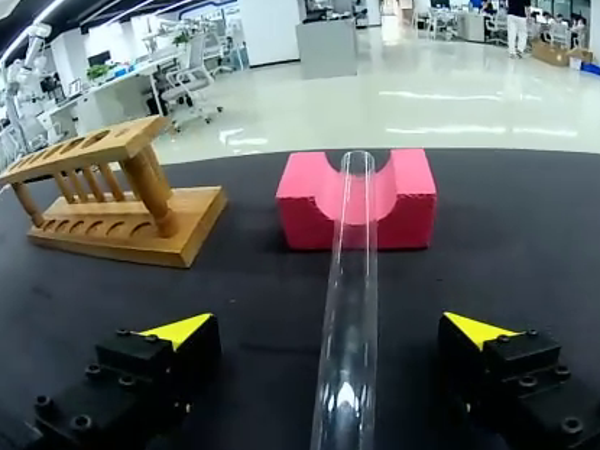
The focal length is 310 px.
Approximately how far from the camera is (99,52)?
476.6 centimetres

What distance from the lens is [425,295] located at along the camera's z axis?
0.442 ft

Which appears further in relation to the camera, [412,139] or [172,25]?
[172,25]

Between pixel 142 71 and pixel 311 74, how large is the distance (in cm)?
207.2

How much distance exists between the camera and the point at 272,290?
156 mm

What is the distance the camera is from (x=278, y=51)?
4.432m

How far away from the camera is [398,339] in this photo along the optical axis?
121 millimetres

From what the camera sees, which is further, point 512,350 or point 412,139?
point 412,139

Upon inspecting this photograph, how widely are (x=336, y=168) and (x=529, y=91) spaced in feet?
12.367

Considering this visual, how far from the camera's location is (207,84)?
110.09 inches

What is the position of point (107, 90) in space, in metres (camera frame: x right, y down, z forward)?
(-2.424, -1.586, 2.950)

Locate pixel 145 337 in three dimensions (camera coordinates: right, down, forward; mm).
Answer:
(-50, 36, 85)

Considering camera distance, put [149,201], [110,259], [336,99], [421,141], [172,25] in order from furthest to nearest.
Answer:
1. [172,25]
2. [336,99]
3. [421,141]
4. [110,259]
5. [149,201]

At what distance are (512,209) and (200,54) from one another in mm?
3461

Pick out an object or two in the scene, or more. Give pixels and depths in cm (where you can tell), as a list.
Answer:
- pink block (411,206): 14.1 cm
- clear glass test tube (344,353)

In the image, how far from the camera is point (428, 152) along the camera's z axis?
23.5cm

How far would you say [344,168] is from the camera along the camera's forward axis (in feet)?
0.575

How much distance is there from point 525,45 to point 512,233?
242.37 inches
